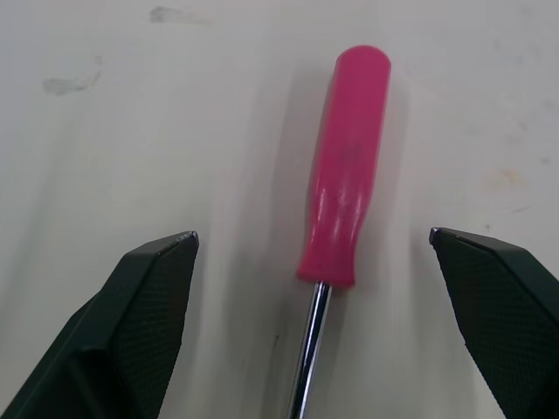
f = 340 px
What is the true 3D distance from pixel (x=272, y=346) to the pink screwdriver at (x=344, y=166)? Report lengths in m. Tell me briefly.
Taking depth into account, pixel (x=272, y=346) and the pink screwdriver at (x=344, y=166) are 0.06 m apart.
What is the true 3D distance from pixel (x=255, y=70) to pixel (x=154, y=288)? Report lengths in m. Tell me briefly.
Taking depth into account, pixel (x=255, y=70) and pixel (x=154, y=288) are 0.09 m apart.
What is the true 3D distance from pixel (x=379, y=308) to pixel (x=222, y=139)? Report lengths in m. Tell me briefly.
Taking depth into account, pixel (x=379, y=308) and pixel (x=222, y=139) are 0.08 m apart.
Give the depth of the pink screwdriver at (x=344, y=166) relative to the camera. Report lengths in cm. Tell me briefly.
The range from the camera to the pink screwdriver at (x=344, y=166) is 10 cm.
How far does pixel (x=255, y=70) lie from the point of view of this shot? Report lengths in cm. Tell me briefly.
The distance between the lens and pixel (x=255, y=70) is 13 cm.
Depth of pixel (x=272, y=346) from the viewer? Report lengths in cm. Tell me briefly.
The distance from the camera to pixel (x=272, y=346) is 10 cm.
